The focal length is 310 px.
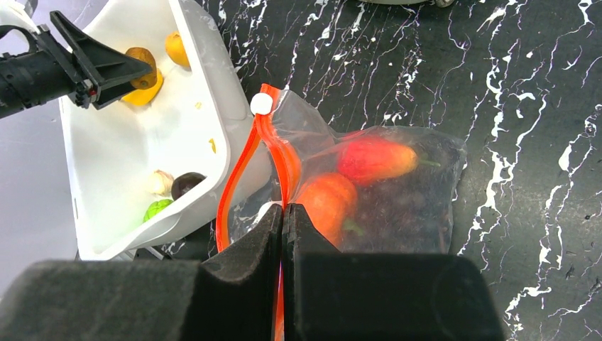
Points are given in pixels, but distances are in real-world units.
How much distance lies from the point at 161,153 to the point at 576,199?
64.2cm

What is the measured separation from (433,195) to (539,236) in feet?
0.36

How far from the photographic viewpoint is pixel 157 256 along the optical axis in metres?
0.58

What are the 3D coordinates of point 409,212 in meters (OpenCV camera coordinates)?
(0.122, 0.043, 0.347)

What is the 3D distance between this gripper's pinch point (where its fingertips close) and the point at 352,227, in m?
0.15

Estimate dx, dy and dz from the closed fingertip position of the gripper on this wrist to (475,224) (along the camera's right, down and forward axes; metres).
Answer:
(0.203, 0.039, 0.193)

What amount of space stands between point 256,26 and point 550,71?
0.44 meters

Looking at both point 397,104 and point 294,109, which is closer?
point 294,109

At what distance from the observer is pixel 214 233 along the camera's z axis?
52.6 cm

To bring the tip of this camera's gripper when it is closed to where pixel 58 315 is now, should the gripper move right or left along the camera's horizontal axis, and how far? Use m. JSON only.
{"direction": "left", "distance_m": 0.016}

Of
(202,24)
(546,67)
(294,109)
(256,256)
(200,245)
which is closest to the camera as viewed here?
(256,256)

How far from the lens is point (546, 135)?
32.1 centimetres

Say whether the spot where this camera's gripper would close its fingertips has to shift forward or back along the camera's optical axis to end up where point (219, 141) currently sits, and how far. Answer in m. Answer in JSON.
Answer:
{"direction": "forward", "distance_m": 0.201}

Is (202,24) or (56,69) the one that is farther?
(202,24)

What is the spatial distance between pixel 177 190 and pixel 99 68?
20.4 cm

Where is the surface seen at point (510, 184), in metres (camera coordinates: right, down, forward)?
(0.227, 0.012, 0.331)

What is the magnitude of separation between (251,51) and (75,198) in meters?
0.38

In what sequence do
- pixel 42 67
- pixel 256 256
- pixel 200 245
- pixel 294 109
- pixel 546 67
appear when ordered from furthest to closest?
pixel 200 245 > pixel 42 67 > pixel 546 67 > pixel 294 109 > pixel 256 256

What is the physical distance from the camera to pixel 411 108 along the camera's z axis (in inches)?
15.51

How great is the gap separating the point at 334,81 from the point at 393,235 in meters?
0.24

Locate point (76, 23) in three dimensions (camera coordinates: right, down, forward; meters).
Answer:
(-0.435, -0.291, 0.588)

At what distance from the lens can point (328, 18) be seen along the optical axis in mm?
474

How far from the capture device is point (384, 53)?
0.42m

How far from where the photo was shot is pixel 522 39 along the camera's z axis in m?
0.34

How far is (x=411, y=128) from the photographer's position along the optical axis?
15.28 inches

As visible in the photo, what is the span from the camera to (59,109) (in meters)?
0.56
